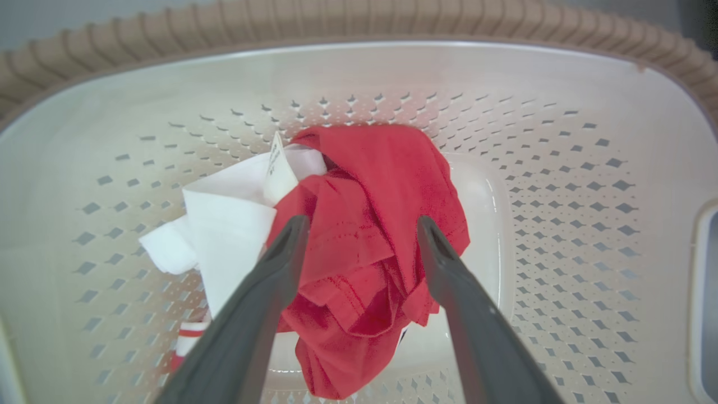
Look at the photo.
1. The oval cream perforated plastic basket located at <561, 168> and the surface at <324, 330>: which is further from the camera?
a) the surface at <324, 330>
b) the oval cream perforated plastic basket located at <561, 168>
b) the oval cream perforated plastic basket located at <561, 168>
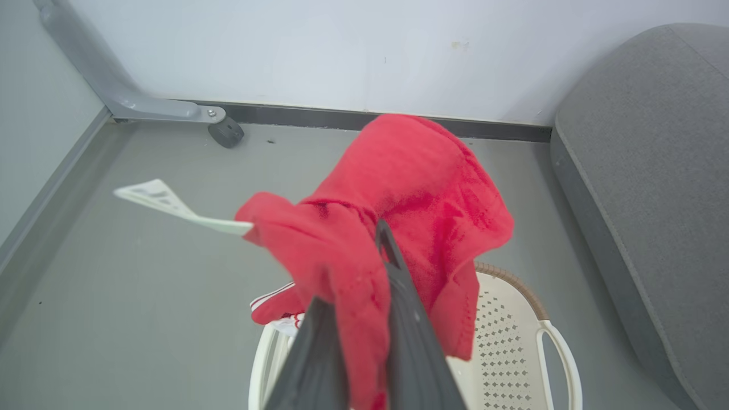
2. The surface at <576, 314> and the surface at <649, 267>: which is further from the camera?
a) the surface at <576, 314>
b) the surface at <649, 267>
a) the surface at <576, 314>
